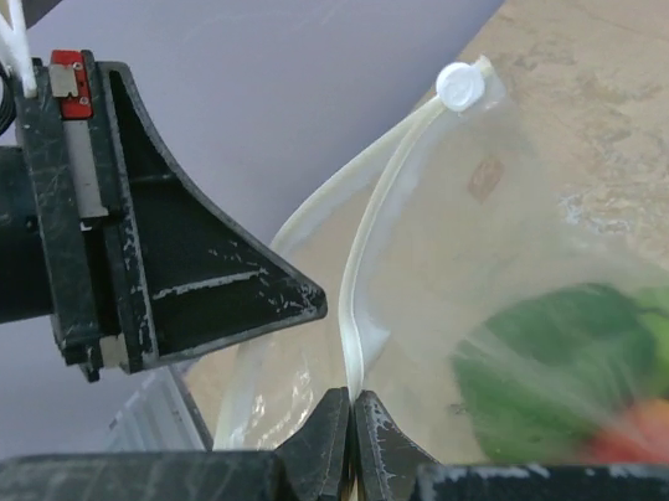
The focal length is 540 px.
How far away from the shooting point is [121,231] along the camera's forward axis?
17.0cm

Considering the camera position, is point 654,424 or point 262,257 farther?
point 654,424

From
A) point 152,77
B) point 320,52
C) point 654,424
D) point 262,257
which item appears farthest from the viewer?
point 320,52

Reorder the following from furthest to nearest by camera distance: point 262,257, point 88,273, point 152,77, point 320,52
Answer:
point 320,52 > point 152,77 > point 262,257 > point 88,273

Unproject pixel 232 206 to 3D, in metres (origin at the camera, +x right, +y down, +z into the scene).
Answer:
(-0.101, -0.043, 0.543)

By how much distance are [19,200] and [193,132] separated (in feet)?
1.126

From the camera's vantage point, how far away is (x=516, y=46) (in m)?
0.511

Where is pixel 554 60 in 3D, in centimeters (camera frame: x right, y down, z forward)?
(19.7, -17.1, 47.8)

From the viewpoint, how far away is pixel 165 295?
0.189 m

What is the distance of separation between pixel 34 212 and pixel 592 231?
356 mm

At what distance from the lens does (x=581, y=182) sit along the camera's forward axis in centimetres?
40.8

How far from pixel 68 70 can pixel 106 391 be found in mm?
502

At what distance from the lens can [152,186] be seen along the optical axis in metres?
0.188

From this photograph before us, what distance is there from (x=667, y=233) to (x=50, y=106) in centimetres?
36.5

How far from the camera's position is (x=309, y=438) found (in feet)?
0.325

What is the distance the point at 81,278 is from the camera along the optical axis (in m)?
0.156

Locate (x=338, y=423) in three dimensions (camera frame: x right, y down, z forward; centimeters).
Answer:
(0.1, 3.5, 10.8)

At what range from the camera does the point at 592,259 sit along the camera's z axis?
1.225 ft

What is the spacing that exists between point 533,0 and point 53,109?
0.505 meters

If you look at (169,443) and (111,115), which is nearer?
(111,115)

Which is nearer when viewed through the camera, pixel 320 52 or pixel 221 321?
pixel 221 321

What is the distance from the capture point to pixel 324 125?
1.796 ft

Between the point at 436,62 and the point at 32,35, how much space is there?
368 millimetres
